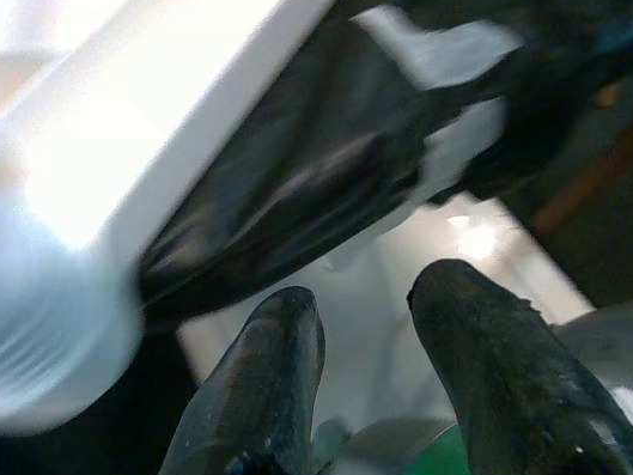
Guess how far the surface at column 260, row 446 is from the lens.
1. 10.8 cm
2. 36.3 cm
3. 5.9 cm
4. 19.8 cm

3

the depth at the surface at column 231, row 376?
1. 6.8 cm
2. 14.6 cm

1

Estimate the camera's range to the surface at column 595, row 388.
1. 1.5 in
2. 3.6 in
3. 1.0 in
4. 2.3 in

4

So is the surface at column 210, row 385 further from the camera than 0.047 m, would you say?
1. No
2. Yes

2

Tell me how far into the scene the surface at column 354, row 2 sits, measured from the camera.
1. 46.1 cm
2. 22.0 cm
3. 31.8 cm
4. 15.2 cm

2

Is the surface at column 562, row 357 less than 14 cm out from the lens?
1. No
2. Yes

2

